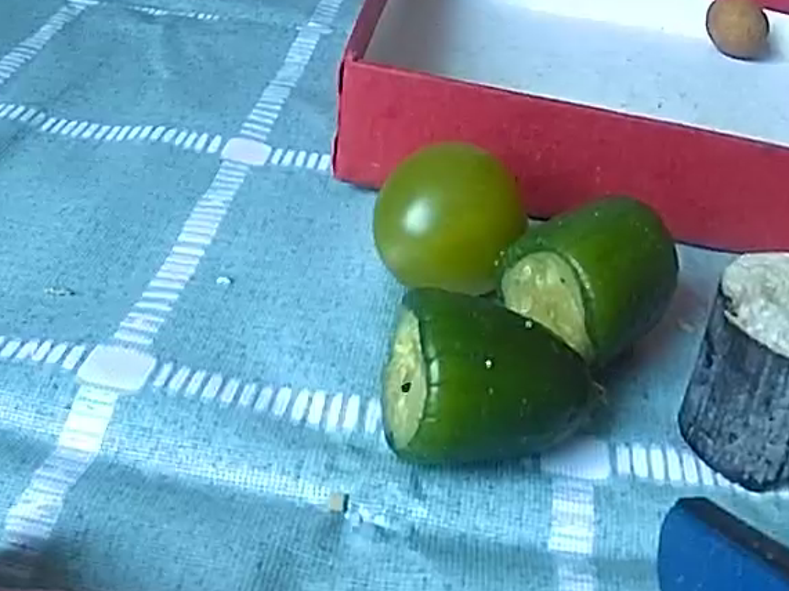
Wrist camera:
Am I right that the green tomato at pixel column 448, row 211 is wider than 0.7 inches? yes
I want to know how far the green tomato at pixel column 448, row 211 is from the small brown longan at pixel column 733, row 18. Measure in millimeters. 226 millimeters
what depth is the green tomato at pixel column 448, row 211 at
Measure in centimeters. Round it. 21 centimeters
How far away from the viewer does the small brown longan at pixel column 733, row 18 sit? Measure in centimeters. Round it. 37 centimeters
